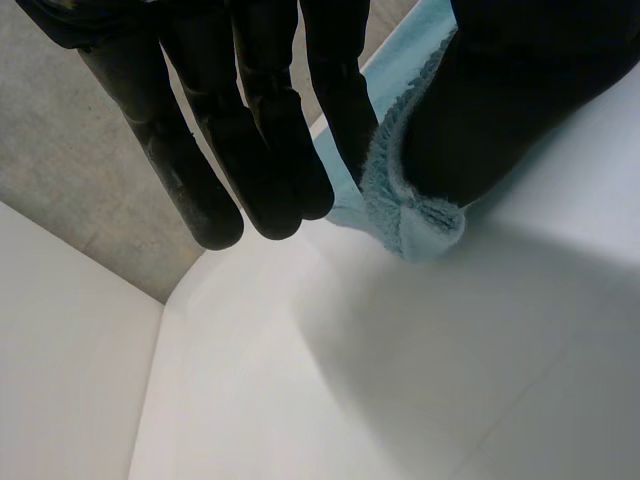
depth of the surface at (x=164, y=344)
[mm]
Around 442 mm
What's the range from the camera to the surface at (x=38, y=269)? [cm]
Around 45.0 cm
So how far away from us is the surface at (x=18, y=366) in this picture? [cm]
Around 32.0 cm
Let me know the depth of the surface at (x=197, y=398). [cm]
Around 28.3 cm
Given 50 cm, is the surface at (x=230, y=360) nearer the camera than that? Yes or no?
Yes
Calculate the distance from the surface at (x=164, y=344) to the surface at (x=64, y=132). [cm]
Around 32.4 cm
